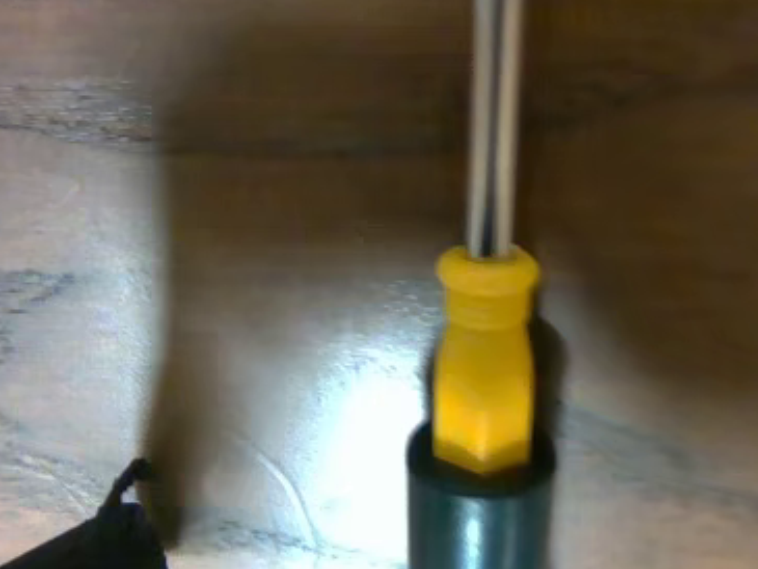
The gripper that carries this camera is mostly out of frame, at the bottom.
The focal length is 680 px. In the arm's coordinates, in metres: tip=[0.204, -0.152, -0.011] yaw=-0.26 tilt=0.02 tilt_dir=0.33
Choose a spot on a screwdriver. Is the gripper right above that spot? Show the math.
Screwdriver: at (480, 464)
Spot straight below the gripper: (476, 560)
Offset right in the picture ≈ 0.000 m
Offset up in the picture ≈ 0.024 m
Picture right, in the arm's axes = (cos(yaw), sin(yaw)) = (cos(-0.26), sin(-0.26)) = (0.966, -0.257)
Picture up, in the arm's axes = (-sin(yaw), cos(yaw)) = (0.257, 0.966)
Move = offset right · picture right + offset up · picture up = 0.000 · (0.966, -0.257) + 0.024 · (0.257, 0.966) = (0.006, 0.023) m
New position = tip + move = (0.204, -0.152) + (0.006, 0.023) = (0.210, -0.129) m
Length of the move = √(0.006² + 0.023²) = 0.024 m
Lined up (within 0.02 m)? 0.024 ≥ 0.02, so no
